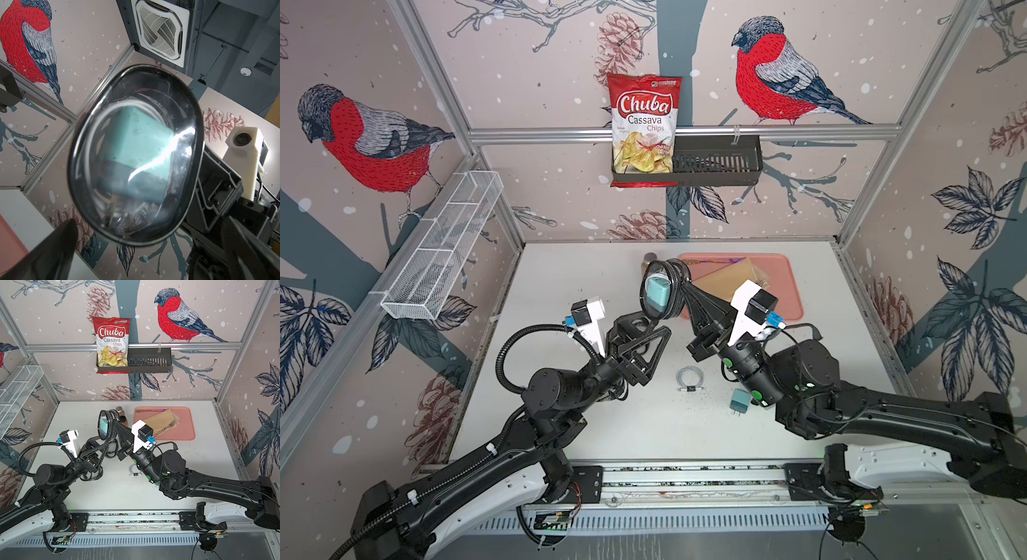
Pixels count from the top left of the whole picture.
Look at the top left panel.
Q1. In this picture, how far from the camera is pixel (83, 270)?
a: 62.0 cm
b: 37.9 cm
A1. a

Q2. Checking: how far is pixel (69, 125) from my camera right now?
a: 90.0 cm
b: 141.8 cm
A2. a

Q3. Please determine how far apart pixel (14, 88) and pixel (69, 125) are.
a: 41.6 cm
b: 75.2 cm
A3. a

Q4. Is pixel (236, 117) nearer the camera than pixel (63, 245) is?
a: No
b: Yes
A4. a

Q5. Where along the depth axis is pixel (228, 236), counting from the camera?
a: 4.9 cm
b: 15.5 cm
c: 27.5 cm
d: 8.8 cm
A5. d

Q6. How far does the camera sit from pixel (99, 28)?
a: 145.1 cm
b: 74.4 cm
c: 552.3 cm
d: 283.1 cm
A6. b

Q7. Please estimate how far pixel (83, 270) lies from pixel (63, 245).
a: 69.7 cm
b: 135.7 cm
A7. a

